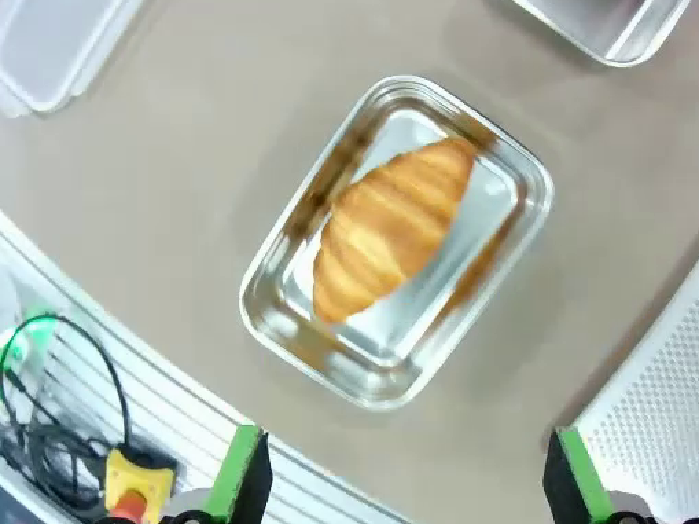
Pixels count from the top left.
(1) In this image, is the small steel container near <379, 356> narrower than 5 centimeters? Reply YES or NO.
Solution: NO
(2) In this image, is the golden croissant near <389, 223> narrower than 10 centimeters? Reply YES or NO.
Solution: YES
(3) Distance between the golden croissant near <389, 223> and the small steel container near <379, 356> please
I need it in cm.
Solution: 11 centimeters
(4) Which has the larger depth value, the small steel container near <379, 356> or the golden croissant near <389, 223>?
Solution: The small steel container
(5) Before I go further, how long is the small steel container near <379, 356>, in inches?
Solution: 7 inches
